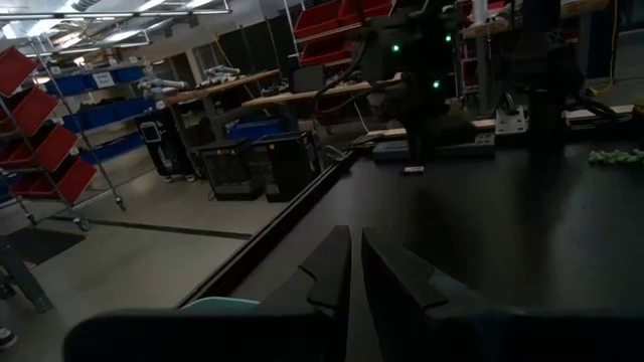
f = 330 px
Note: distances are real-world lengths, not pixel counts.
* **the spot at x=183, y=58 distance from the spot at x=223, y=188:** 2.97 meters
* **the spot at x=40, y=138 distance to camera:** 3.05 meters
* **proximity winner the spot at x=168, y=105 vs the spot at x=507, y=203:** the spot at x=507, y=203
